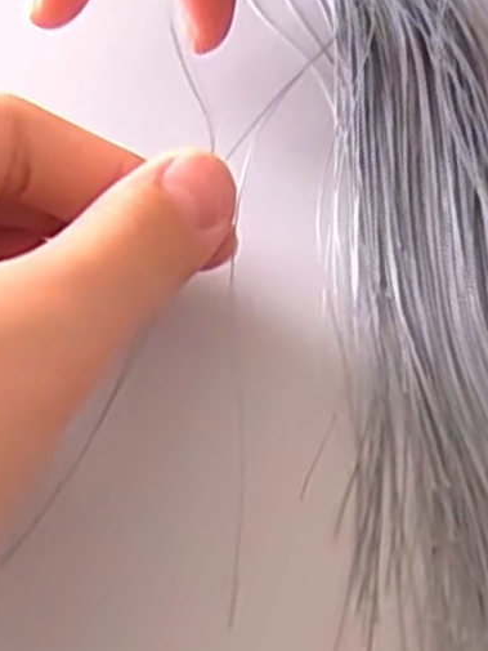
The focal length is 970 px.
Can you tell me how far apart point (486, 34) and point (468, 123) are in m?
0.027

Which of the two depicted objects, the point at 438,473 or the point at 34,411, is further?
the point at 438,473

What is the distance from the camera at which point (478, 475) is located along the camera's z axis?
0.166 metres

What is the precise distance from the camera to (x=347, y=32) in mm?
213

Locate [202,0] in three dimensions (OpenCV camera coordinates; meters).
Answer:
(-0.007, -0.055, 0.160)

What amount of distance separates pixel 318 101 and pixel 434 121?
24mm

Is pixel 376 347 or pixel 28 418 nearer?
pixel 28 418

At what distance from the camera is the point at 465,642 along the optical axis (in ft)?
0.506

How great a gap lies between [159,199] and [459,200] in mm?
68

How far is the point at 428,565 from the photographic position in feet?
0.527

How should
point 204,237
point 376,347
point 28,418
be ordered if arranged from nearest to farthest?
point 28,418, point 204,237, point 376,347

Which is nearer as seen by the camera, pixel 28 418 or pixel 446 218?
pixel 28 418

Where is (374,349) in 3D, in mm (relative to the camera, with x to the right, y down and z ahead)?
(23, 4, 177)

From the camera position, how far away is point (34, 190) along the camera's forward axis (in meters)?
0.161

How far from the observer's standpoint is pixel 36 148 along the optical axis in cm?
15.8

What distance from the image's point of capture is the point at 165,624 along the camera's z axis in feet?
0.526

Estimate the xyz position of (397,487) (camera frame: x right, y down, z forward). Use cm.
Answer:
(2.5, 2.7, 16.7)

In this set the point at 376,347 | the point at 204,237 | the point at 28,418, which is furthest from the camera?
the point at 376,347

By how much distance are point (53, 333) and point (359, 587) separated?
7.1 centimetres

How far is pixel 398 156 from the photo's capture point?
0.198 m

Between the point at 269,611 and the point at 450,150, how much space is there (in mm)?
96

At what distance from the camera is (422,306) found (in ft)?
0.594
